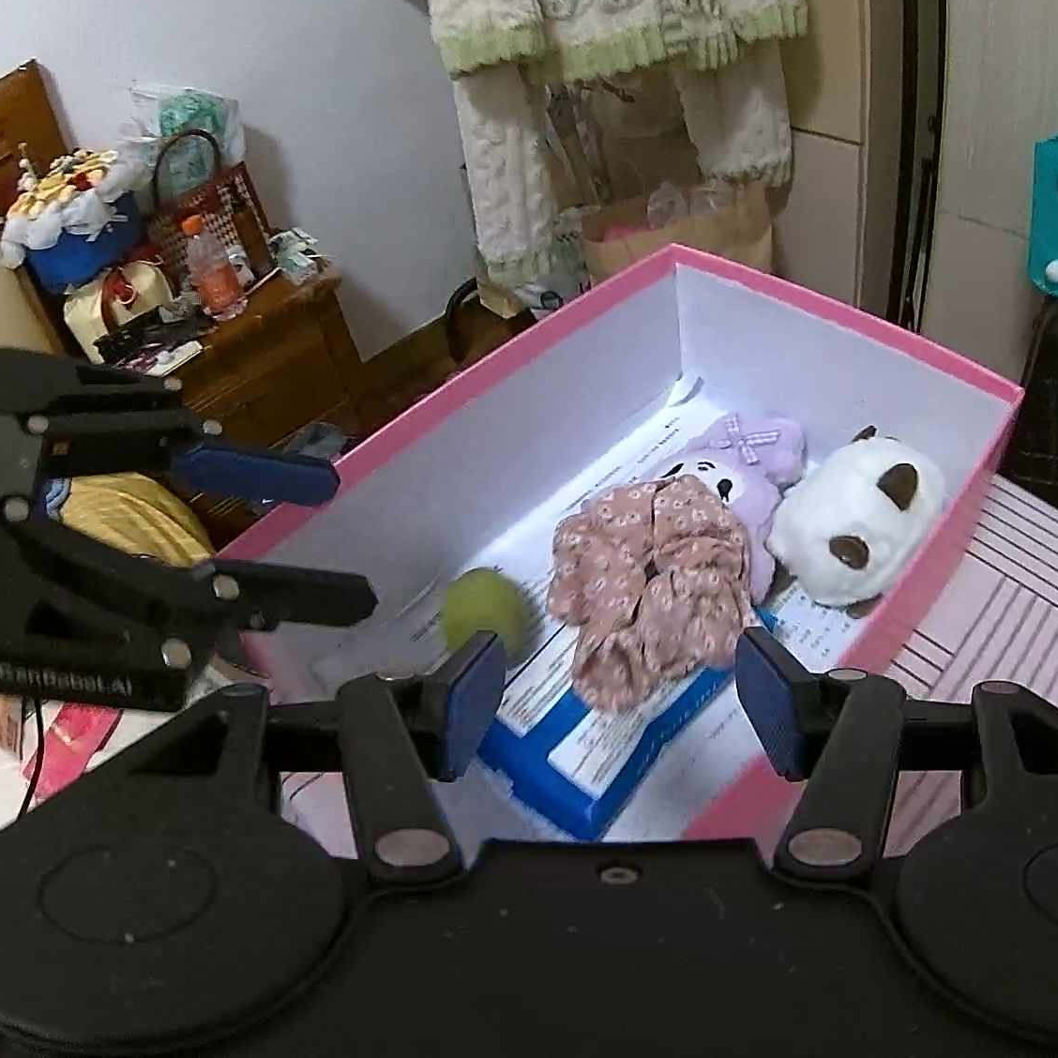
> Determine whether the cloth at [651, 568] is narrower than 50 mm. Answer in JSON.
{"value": false}
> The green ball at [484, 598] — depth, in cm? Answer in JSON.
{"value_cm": 31.5}
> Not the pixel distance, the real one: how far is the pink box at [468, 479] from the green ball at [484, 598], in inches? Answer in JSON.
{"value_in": 2.4}
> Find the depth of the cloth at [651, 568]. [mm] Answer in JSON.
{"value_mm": 296}
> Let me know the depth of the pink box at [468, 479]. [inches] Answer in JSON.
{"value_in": 13.3}
